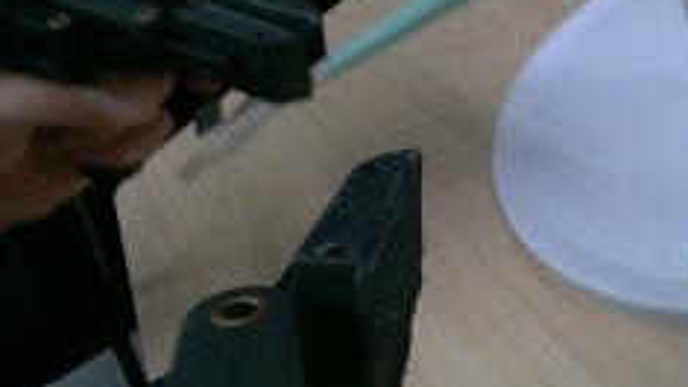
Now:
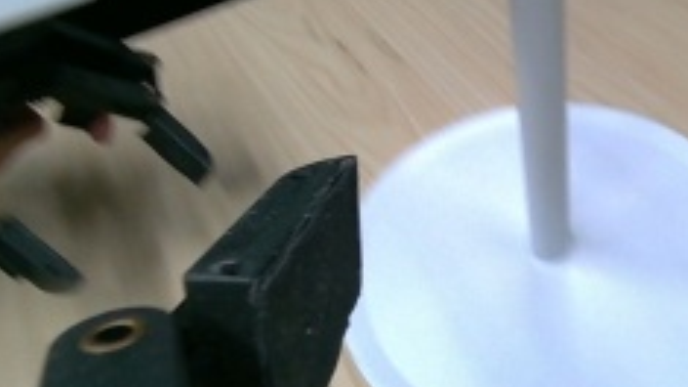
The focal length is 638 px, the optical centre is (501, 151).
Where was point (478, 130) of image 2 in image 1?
[607, 3]
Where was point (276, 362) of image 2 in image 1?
on the gripper
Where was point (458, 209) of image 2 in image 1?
[608, 79]
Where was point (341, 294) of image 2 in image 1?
on the gripper
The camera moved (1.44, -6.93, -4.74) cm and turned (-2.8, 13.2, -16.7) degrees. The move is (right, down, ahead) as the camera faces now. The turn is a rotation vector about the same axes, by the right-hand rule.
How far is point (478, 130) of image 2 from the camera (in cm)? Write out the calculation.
In image 1: (607, 3)
Lens distortion: small
Without the rotation = (607, 3) rotated by (2.8, -13.2, 16.7) degrees = (504, -11)
Disparity in y = -11 − 130 = -141 px
Pixels from centre = -11 − 151 = -162 px
Depth = (focal length × move down − pixels from centre × move ahead) ÷ disparity = (638 × (-6.93) − (-162) × (-4.74)) ÷ (-141) = (-4421.34 − 767.88) ÷ (-141) = -5189.22 ÷ (-141) = 36.8 cm
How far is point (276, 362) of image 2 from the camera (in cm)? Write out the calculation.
In image 1: it moves with the camera, so can't triangulate
Estimated depth ≈ 6.8 cm
